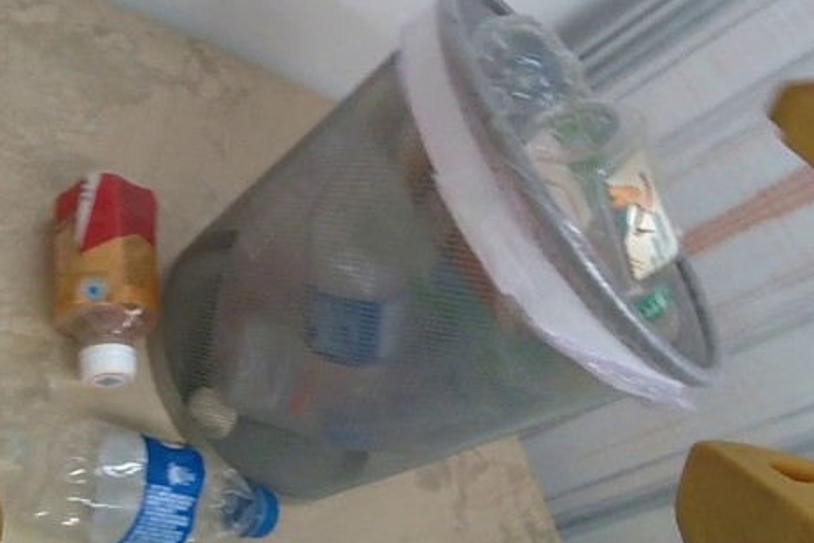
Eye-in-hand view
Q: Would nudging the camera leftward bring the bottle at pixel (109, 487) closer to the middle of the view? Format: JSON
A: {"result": "yes"}
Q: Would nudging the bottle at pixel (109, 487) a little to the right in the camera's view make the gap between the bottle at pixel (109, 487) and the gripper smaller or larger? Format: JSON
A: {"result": "smaller"}
